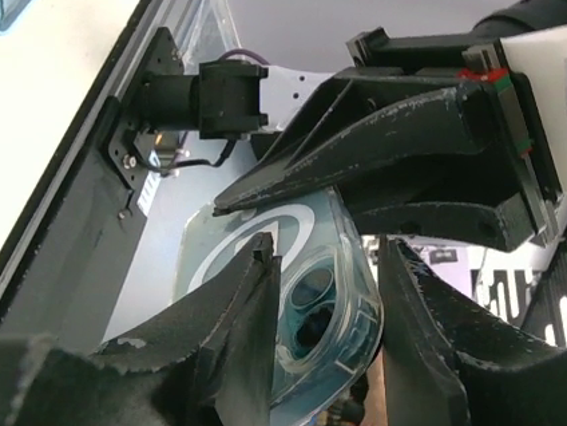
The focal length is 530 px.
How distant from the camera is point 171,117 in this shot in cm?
55.3

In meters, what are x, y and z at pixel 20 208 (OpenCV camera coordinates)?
(-0.201, -0.004, 0.422)

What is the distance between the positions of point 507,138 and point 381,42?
86mm

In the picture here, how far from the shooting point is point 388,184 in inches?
8.01

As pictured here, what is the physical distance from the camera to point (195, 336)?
0.079 metres

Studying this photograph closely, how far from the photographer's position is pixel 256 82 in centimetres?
53.1

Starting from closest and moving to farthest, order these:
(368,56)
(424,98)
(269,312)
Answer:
(269,312), (424,98), (368,56)

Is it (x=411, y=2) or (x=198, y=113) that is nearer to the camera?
(x=198, y=113)

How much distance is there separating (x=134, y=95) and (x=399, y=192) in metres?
0.409

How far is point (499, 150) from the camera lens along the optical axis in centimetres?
17.5

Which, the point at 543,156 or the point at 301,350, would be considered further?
the point at 543,156

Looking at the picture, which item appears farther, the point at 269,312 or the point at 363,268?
the point at 363,268

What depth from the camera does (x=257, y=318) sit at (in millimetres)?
88

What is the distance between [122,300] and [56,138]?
191 mm

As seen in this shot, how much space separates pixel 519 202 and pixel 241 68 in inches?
15.47

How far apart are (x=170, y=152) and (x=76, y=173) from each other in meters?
0.161

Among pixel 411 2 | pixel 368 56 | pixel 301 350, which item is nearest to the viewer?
pixel 301 350

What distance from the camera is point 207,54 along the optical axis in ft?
2.508

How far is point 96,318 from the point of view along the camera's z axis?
52.4cm

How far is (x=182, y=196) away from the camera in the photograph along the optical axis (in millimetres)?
700

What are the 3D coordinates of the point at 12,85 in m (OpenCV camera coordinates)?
(-0.202, -0.096, 0.406)

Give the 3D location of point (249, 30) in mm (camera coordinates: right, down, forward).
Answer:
(-55, -298, 847)
